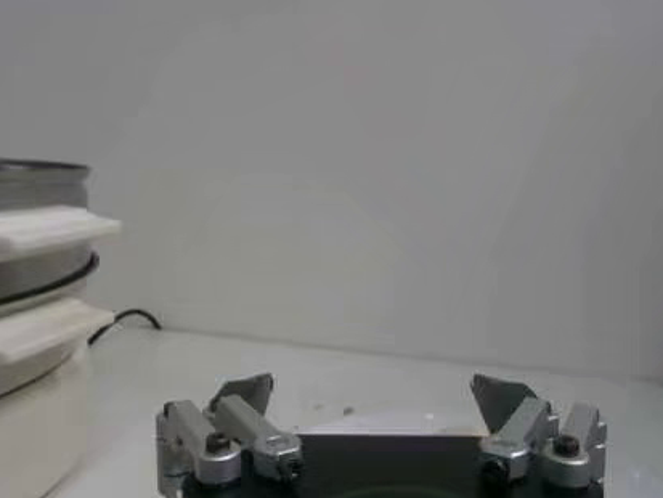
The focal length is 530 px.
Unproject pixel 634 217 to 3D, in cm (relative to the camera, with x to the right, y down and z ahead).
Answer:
(32.0, -3.3, 54.0)

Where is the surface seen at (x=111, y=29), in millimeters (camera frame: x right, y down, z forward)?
(-270, -269, 659)

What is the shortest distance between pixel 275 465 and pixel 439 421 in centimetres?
37.5

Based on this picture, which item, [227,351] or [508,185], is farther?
[227,351]

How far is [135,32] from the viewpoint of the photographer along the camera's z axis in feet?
2.14

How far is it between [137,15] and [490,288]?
531mm

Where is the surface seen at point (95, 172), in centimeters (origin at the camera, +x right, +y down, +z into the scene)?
(-30.5, -9.8, 69.2)

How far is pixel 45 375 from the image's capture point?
13.53 inches

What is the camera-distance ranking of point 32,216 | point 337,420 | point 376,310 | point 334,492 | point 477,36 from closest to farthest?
point 334,492, point 32,216, point 337,420, point 477,36, point 376,310

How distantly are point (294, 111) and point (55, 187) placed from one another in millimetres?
329

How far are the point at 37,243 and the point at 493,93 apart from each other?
455mm

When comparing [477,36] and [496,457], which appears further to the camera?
[477,36]

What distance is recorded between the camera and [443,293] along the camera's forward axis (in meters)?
0.60

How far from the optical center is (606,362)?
22.57 inches

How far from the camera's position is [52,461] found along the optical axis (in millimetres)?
355

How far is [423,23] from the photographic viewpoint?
56.2cm

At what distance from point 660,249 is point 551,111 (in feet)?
0.61

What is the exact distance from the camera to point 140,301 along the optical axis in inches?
27.69

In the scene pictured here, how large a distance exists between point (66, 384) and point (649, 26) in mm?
603

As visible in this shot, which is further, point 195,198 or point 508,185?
point 195,198

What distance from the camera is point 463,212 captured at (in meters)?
0.58

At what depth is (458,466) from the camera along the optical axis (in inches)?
5.83

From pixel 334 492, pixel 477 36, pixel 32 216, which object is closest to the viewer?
pixel 334 492
